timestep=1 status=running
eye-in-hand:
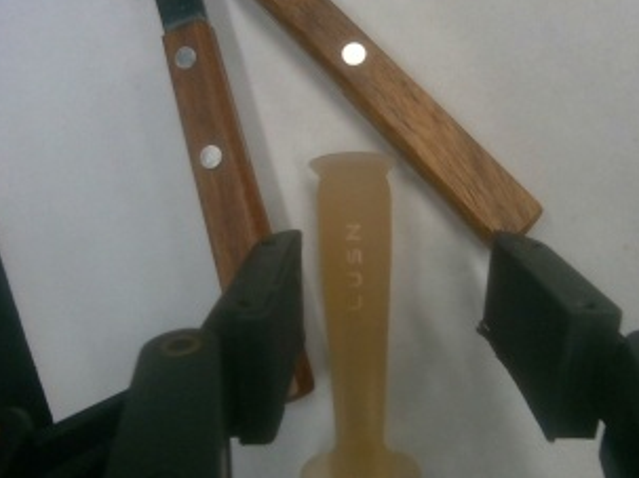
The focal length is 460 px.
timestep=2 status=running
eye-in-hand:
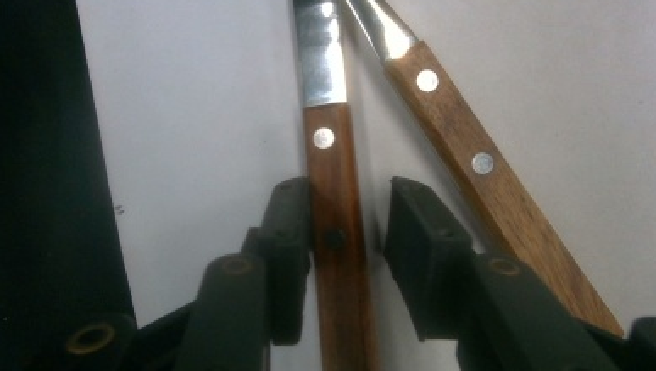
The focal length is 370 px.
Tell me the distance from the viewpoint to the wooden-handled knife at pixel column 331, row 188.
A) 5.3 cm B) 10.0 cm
B
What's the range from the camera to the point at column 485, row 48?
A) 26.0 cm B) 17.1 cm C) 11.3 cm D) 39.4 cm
C
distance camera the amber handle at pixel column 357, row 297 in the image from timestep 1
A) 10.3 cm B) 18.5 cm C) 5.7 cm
A
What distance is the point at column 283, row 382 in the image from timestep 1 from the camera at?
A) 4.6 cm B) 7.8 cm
B
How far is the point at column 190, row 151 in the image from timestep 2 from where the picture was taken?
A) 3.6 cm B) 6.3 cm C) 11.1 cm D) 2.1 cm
C
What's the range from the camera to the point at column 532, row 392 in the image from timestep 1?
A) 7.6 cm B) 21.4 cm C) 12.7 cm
A
